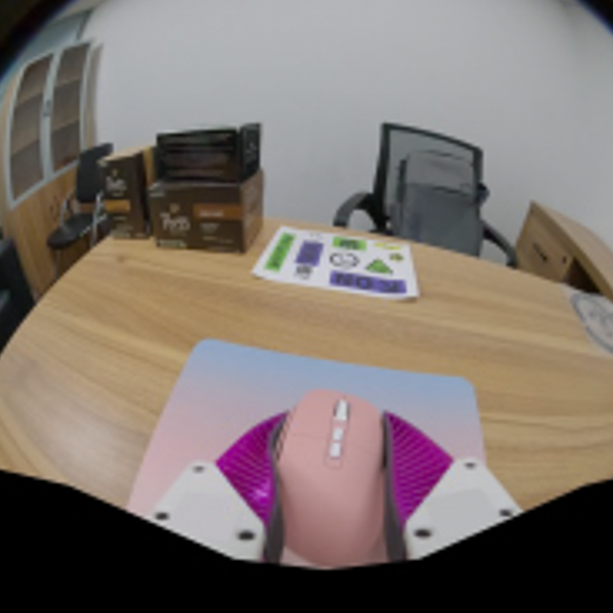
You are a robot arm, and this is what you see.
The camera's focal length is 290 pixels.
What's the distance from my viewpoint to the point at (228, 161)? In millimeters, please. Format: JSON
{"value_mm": 321}
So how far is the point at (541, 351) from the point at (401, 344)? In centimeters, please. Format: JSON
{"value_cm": 19.6}
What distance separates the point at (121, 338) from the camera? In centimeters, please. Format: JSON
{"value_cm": 26.4}
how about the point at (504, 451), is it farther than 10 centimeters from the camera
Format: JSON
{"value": true}
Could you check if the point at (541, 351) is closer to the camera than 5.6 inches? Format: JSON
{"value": false}
